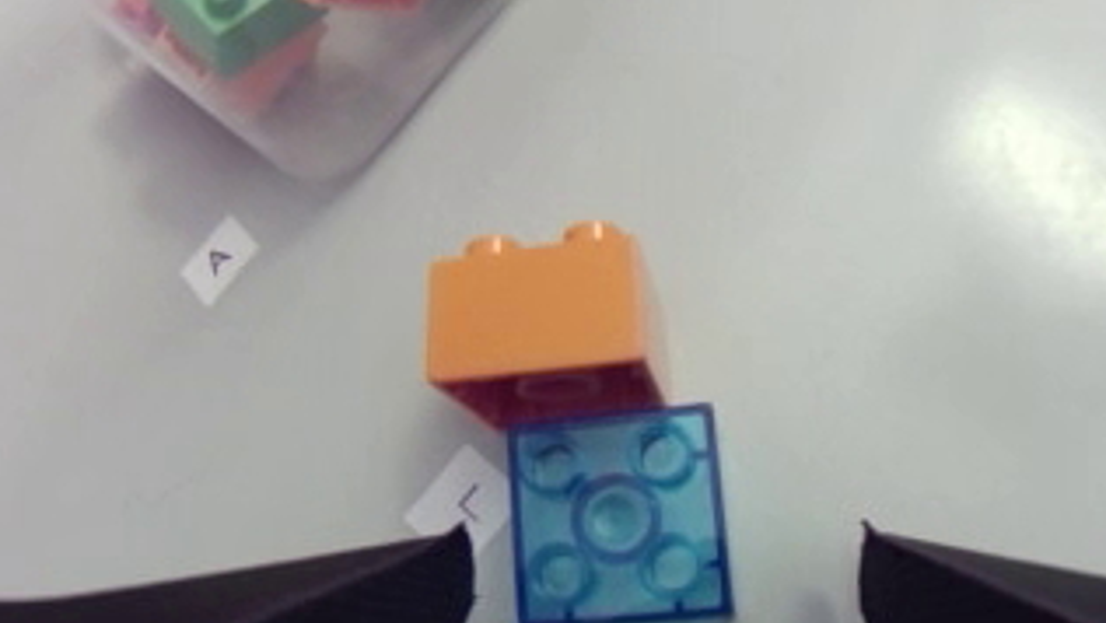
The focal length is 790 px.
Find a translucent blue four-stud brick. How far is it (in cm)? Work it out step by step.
Location: (621, 519)
Opposite edges: (512, 527), (718, 509)
Size in pixels = sqrt((718 - 512)**2 + (527 - 509)**2) = 207 px
True size ~ 3.0 cm
Depth = focal length * true size / size in pixels = 790 * 3.0 / 207 = 11.4 cm
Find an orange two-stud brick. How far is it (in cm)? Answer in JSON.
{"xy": [540, 330], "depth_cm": 10.9}
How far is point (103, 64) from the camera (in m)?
0.192
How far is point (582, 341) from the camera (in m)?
0.108
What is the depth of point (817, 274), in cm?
14.0
